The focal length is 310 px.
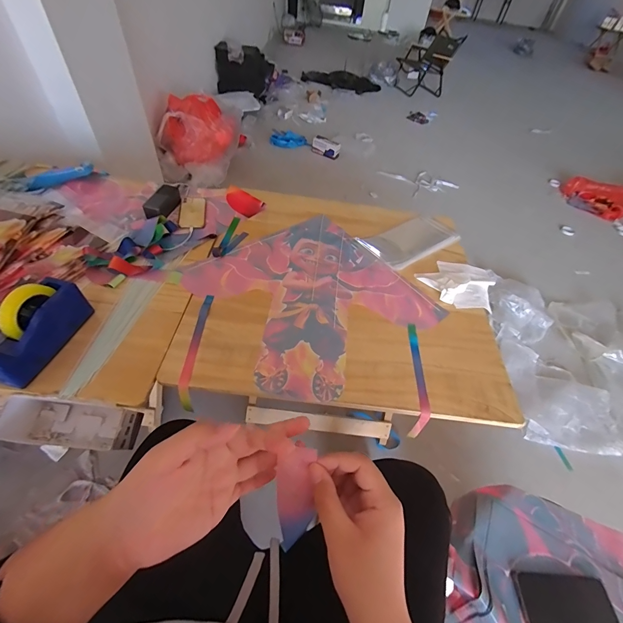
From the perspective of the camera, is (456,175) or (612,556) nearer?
(612,556)

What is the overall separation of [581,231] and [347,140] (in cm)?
171.3

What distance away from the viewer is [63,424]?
2.148 feet

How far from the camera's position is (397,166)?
2.270 metres

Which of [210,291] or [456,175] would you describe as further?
[456,175]

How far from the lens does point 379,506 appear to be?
0.899ft

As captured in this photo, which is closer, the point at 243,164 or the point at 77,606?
the point at 77,606

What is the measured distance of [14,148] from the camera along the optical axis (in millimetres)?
1026

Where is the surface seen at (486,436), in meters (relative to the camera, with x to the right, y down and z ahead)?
(0.610, 0.435, 1.095)

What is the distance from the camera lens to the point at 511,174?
7.709 feet

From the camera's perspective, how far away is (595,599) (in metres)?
0.560

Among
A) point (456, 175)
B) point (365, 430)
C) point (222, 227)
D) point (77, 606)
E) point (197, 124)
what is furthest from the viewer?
point (456, 175)

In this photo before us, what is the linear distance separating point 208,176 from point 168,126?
1.058ft

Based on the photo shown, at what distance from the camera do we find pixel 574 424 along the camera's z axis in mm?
1165

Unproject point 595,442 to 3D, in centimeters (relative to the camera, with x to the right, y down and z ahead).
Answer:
(102.8, 47.5, 113.6)

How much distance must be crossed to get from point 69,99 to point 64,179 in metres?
0.455

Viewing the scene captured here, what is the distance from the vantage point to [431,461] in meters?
1.048

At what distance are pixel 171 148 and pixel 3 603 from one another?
2.123 m

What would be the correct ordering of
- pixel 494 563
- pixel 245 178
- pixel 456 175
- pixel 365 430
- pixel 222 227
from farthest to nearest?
pixel 456 175, pixel 245 178, pixel 365 430, pixel 222 227, pixel 494 563

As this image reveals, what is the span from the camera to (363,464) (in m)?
0.293

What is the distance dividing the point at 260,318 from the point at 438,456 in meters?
0.779

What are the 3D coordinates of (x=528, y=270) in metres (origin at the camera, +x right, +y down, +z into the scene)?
(1.202, -0.230, 1.743)

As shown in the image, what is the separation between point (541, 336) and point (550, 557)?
1.089m
